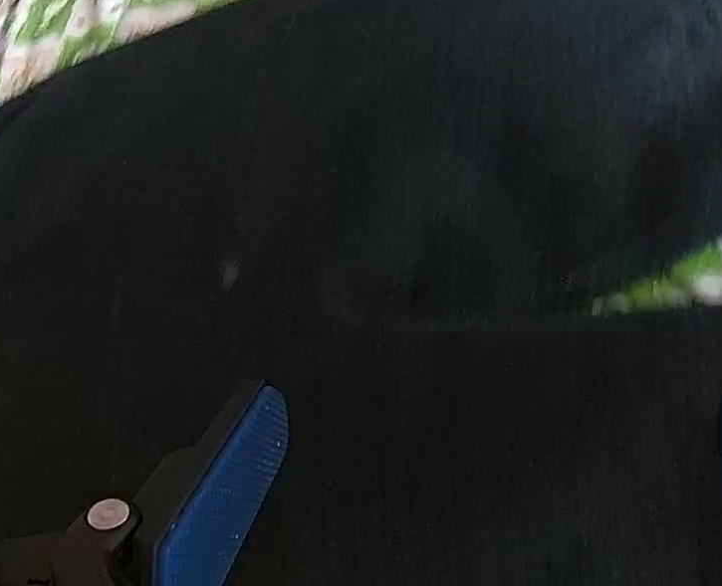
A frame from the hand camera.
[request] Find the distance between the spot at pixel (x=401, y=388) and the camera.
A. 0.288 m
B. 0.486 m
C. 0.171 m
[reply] C.
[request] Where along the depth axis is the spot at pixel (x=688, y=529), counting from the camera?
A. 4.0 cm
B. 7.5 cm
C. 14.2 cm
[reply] C.
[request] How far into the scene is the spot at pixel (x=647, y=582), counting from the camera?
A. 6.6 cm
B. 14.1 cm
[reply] B.
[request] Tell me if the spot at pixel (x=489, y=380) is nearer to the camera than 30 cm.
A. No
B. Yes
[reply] B.
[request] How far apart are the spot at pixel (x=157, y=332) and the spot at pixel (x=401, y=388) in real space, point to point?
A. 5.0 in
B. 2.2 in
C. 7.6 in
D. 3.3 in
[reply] D.
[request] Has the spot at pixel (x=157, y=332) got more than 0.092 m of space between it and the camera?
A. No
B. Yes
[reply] B.
